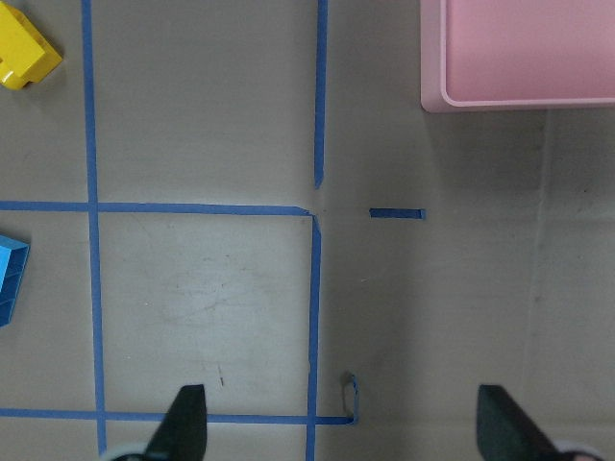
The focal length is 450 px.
distance camera pixel (279, 425)
I need it in mm. Answer in a sentence. -> The camera is separated from pixel (279, 425) by 507 millimetres.
Depth reading at pixel (67, 297)? I need it in mm. Answer in a sentence. -> From where the picture was taken, pixel (67, 297) is about 488 millimetres away.
Can you see the yellow block? Yes or no? -> yes
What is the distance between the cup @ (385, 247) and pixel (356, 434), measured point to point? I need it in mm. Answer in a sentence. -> I can't spot any cup.
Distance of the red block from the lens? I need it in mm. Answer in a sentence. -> There isn't a red block in this view.
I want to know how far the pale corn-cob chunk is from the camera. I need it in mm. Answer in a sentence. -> I don't see the pale corn-cob chunk anywhere in the frame.
